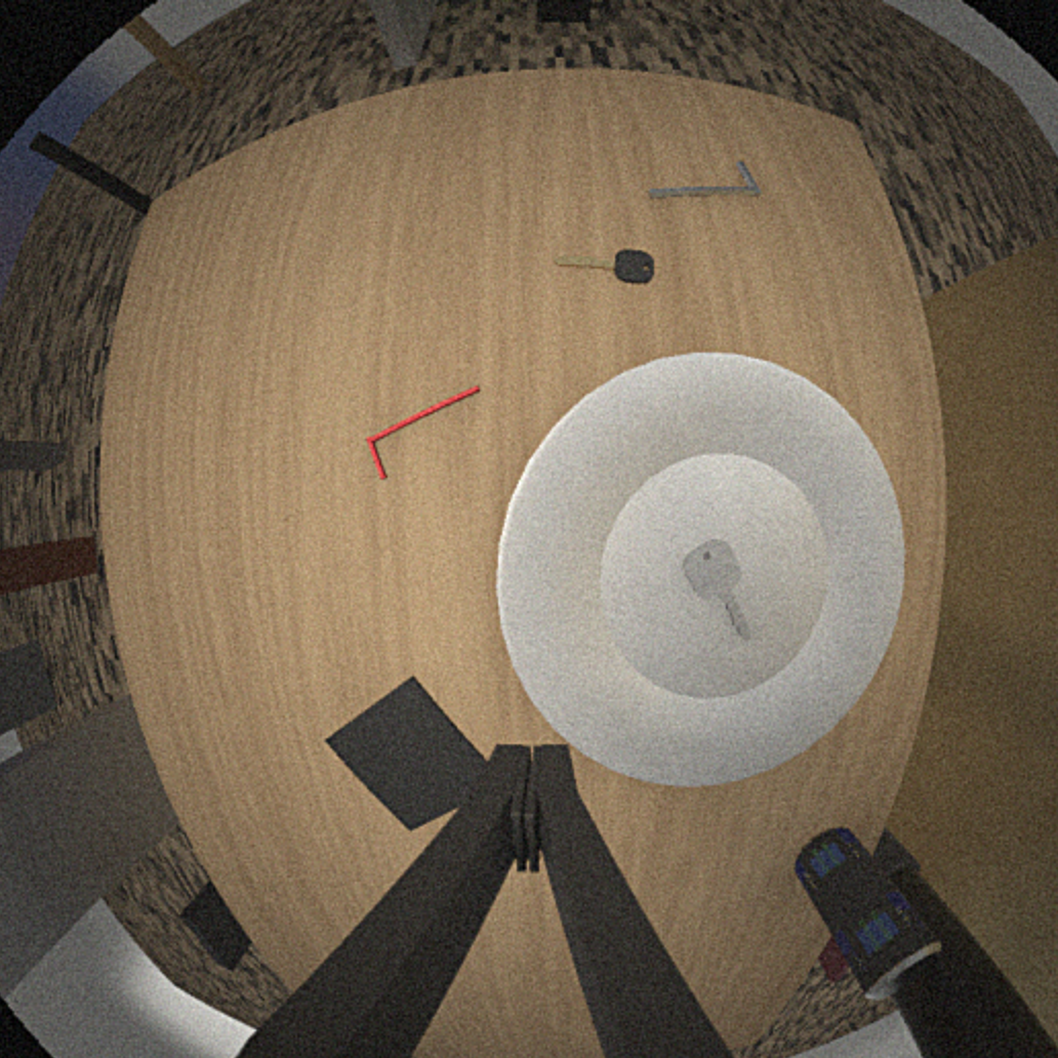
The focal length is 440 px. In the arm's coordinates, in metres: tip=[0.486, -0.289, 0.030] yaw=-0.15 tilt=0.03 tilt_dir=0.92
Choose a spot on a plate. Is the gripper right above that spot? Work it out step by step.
Plate: at (634, 599)
Spot straight below the gripper: (546, 651)
Error right in the picture ≈ 0.043 m
Error up in the picture ≈ 0.022 m
Picture right, in the arm's axes = (cos(yaw), sin(yaw)) = (cos(-0.15), sin(-0.15)) = (0.989, -0.149)
Picture up, in the arm's axes = (-sin(yaw), cos(yaw)) = (0.149, 0.989)
Move = error right × picture right + error up × picture up = 0.043 × (0.989, -0.149) + 0.022 × (0.149, 0.989) = (0.046, 0.015) m
New position = tip + move = (0.486, -0.289) + (0.046, 0.015) = (0.532, -0.274) m
Length of the move = √(0.046² + 0.015²) = 0.048 m
Lined up (within 0.02 m)? 0.048 ≥ 0.02, so no
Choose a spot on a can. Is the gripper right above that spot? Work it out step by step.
Can: at (866, 913)
Spot straight below the gripper: (546, 651)
Error right in the picture ≈ 0.186 m
Error up in the picture ≈ -0.162 m
Picture right, in the arm's axes = (cos(yaw), sin(yaw)) = (cos(-0.15), sin(-0.15)) = (0.989, -0.149)
Picture up, in the arm's axes = (-sin(yaw), cos(yaw)) = (0.149, 0.989)
Move = error right × picture right + error up × picture up = 0.186 × (0.989, -0.149) + (-0.162) × (0.149, 0.989) = (0.160, -0.188) m
New position = tip + move = (0.486, -0.289) + (0.160, -0.188) = (0.646, -0.477) m
Length of the move = √(0.160² + (-0.188)²) = 0.247 m
Lined up (within 0.02 m)? 0.247 ≥ 0.02, so no
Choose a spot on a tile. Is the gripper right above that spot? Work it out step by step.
Tile: at (411, 755)
Spot straight below the gripper: (546, 651)
Error right in the picture ≈ -0.081 m
Error up in the picture ≈ -0.069 m
Picture right, in the arm's axes = (cos(yaw), sin(yaw)) = (cos(-0.15), sin(-0.15)) = (0.989, -0.149)
Picture up, in the arm's axes = (-sin(yaw), cos(yaw)) = (0.149, 0.989)
Move = error right × picture right + error up × picture up = -0.081 × (0.989, -0.149) + (-0.069) × (0.149, 0.989) = (-0.090, -0.056) m
New position = tip + move = (0.486, -0.289) + (-0.090, -0.056) = (0.396, -0.345) m
Length of the move = √((-0.090)² + (-0.056)²) = 0.106 m
Lined up (within 0.02 m)? 0.106 ≥ 0.02, so no
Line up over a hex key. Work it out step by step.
Hex key: at (409, 421)
Spot straight below the gripper: (546, 651)
Error right in the picture ≈ -0.066 m
Error up in the picture ≈ 0.112 m
Picture right, in the arm's axes = (cos(yaw), sin(yaw)) = (cos(-0.15), sin(-0.15)) = (0.989, -0.149)
Picture up, in the arm's axes = (-sin(yaw), cos(yaw)) = (0.149, 0.989)
Move = error right × picture right + error up × picture up = -0.066 × (0.989, -0.149) + 0.112 × (0.149, 0.989) = (-0.049, 0.121) m
New position = tip + move = (0.486, -0.289) + (-0.049, 0.121) = (0.437, -0.168) m
Length of the move = √((-0.049)² + 0.121²) = 0.131 m
Lined up before the move (within 0.02 m)? 0.131 ≥ 0.02, so no
